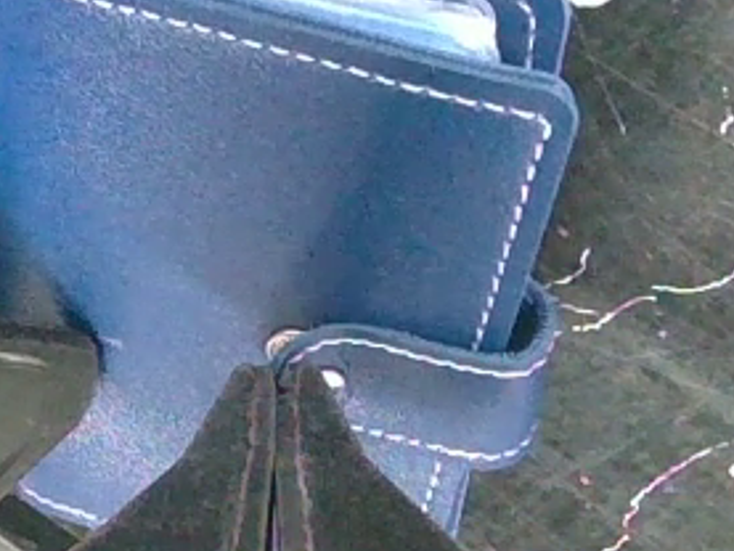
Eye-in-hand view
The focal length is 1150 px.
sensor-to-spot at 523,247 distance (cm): 14
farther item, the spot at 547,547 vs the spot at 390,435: spot at 547,547
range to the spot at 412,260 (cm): 14
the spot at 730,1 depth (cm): 13
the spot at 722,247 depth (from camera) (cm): 15
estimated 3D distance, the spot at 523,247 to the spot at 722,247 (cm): 3
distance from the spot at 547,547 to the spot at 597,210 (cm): 7
